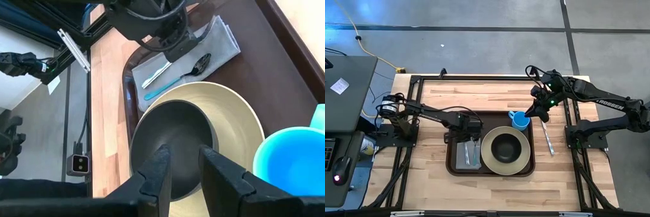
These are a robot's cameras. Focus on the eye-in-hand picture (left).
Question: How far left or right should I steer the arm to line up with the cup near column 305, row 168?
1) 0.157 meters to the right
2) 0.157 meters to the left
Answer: 1

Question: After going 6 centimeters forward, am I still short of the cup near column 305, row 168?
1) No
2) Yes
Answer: 2

